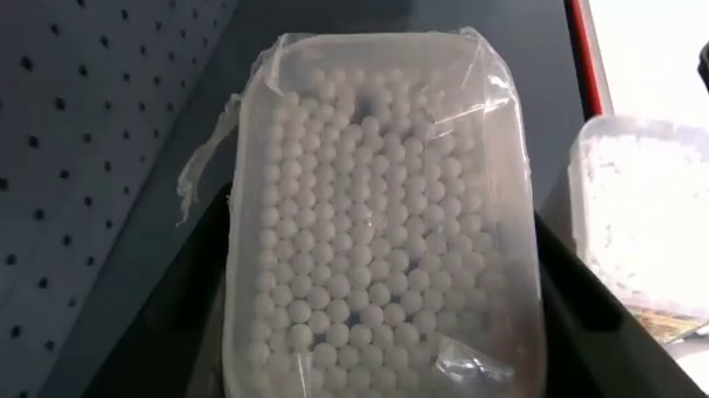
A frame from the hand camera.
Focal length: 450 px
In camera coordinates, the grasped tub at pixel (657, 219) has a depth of 0.19 m.
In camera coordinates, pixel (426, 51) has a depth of 0.12 m.
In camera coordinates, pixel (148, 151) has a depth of 0.31 m.
